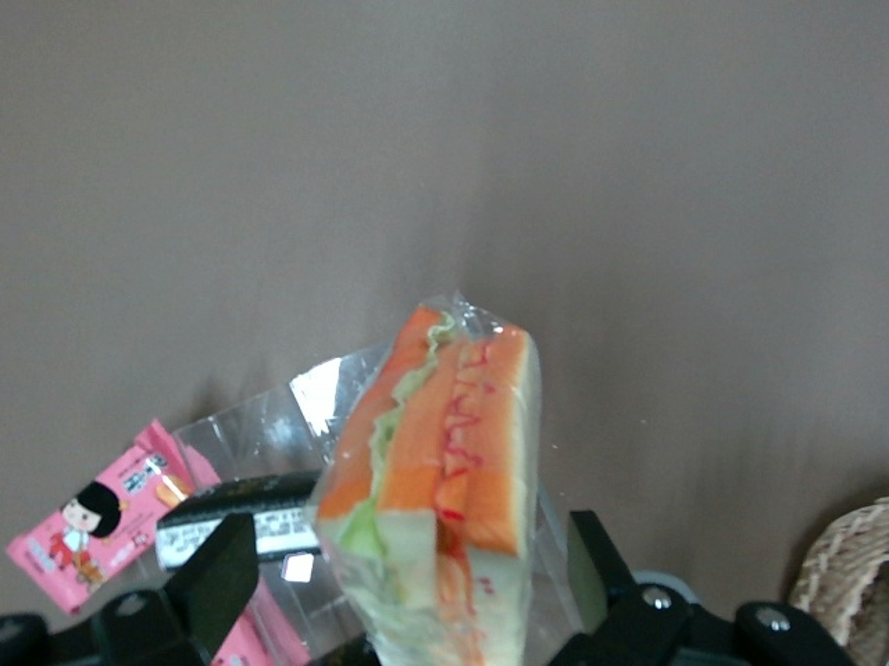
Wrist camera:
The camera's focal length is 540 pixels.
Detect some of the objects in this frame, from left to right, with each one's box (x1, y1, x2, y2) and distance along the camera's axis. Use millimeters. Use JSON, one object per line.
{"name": "pink snack packet", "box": [7, 420, 192, 613], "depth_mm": 305}
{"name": "clear plastic container", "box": [172, 345, 581, 666], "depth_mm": 368}
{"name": "wrapped hot dog sandwich", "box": [315, 301, 540, 666], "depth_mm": 118}
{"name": "woven basket", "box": [789, 498, 889, 666], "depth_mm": 330}

